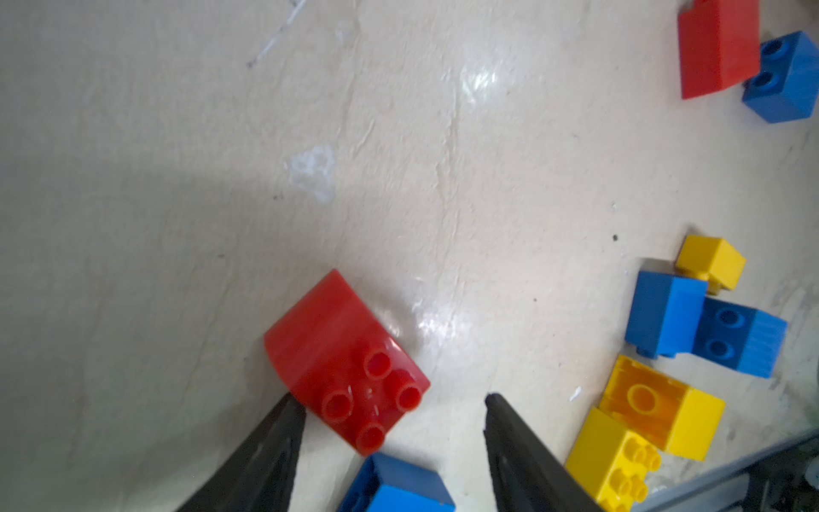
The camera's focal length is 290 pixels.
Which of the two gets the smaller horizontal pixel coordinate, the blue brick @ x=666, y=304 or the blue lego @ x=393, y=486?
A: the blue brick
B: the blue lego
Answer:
B
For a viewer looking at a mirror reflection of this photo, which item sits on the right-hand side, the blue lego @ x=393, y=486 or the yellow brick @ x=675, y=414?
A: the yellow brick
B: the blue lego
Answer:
B
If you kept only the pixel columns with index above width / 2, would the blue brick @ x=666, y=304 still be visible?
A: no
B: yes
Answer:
B
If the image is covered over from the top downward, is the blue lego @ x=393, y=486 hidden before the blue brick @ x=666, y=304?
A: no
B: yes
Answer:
A
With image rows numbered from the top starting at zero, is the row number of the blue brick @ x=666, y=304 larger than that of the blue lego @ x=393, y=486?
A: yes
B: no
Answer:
B
